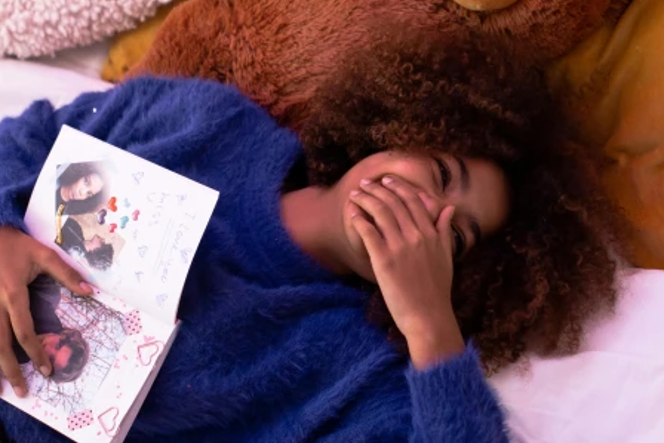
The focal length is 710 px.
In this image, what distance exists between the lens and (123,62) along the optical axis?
1127 mm

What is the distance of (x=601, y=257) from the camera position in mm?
871

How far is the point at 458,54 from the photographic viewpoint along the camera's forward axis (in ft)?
2.98

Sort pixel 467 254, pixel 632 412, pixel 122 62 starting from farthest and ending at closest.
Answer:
pixel 122 62, pixel 467 254, pixel 632 412

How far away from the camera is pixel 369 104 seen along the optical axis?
923mm

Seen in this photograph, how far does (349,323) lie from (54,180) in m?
0.38

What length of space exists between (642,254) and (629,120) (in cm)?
17

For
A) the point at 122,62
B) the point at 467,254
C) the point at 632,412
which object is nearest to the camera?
the point at 632,412

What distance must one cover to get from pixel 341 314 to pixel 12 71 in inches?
25.3

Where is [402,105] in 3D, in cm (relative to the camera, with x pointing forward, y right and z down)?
(90, 9, -15)

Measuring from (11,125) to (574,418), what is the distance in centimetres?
79

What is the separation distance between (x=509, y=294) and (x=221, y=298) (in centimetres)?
36

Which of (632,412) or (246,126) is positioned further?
(246,126)

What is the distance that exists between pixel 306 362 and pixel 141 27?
60 cm

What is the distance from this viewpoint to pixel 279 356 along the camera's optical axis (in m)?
0.85

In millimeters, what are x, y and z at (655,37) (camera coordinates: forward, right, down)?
(859, 398, -226)

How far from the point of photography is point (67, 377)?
77 cm

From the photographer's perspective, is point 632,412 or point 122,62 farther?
point 122,62

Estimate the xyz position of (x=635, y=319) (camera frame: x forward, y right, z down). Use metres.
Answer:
(0.83, 0.36, 0.11)

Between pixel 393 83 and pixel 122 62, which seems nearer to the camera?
pixel 393 83

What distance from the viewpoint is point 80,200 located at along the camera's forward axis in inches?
31.5

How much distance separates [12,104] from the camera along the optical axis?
1091 millimetres

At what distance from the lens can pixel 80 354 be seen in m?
0.77
